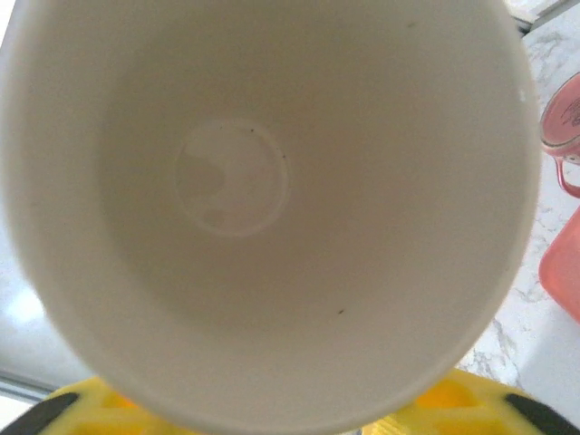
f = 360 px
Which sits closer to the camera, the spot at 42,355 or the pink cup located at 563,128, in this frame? the pink cup located at 563,128
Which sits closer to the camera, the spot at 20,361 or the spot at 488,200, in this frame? the spot at 488,200
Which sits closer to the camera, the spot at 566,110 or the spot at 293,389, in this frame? the spot at 293,389
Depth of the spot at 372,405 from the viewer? 5.6 centimeters
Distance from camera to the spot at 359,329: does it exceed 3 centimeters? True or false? true
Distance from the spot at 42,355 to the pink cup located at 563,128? 97.3 centimeters
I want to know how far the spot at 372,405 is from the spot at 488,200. 4.2 centimeters
